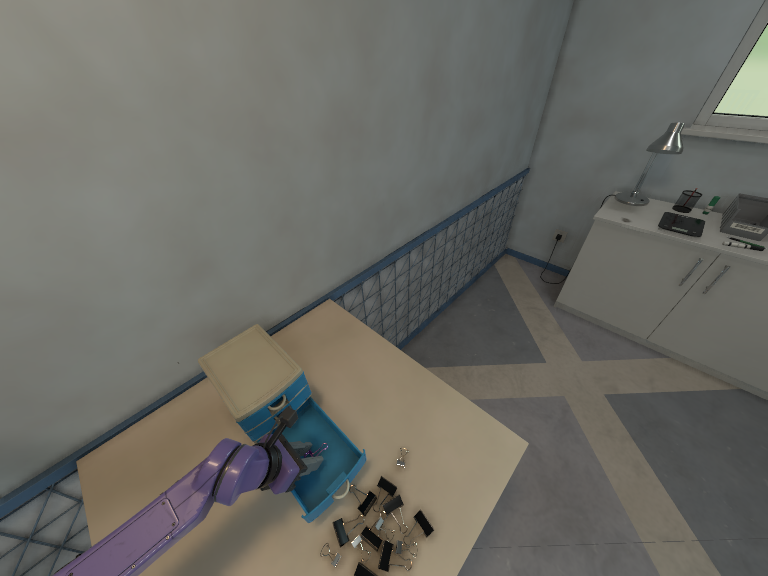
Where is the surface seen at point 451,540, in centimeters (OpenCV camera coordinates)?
(13.6, 50.7, 57.6)

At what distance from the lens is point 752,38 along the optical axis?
1.32m

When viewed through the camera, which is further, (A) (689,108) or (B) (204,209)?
(A) (689,108)

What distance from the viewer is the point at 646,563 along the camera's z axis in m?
1.07

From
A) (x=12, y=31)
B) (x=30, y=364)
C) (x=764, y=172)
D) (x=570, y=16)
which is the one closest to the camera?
(x=12, y=31)

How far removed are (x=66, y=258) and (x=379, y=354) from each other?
0.76m

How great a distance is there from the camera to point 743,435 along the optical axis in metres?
1.39

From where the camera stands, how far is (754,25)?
4.259 ft

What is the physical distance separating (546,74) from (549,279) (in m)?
1.41

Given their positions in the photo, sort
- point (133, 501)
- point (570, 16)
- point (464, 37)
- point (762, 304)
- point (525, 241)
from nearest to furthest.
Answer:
point (133, 501)
point (464, 37)
point (762, 304)
point (570, 16)
point (525, 241)

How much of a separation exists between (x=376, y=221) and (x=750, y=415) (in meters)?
2.13

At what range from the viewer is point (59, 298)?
22.94 inches

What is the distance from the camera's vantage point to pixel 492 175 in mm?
1783

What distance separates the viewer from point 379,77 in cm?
90.0

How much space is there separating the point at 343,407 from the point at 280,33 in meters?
0.94

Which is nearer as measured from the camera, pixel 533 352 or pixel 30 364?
pixel 30 364

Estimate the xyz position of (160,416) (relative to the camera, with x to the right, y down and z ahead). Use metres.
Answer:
(-0.621, 0.357, 0.797)

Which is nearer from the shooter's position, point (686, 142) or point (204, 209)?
point (204, 209)

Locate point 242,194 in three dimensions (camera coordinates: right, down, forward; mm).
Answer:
(-372, -246, 753)

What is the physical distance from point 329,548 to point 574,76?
8.127 feet

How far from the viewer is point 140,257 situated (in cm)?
65.2

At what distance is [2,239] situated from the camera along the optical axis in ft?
1.63

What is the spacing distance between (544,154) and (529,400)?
1.67 metres
